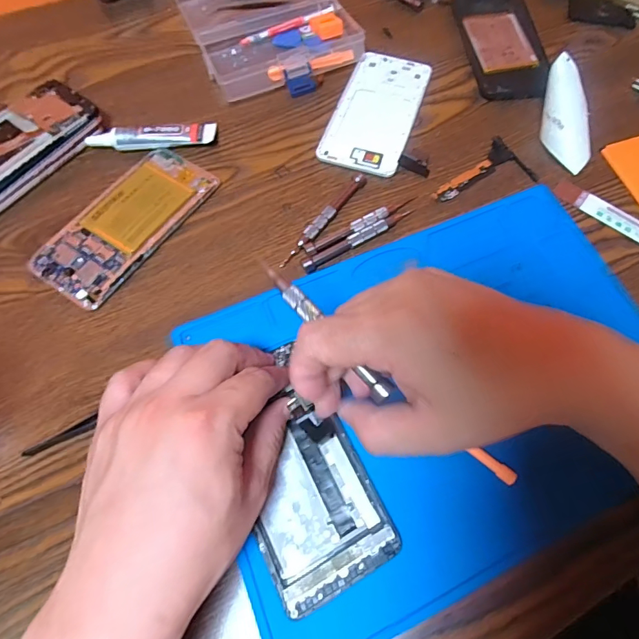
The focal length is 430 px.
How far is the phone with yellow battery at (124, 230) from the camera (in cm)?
34.4
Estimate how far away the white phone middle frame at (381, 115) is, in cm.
40.4
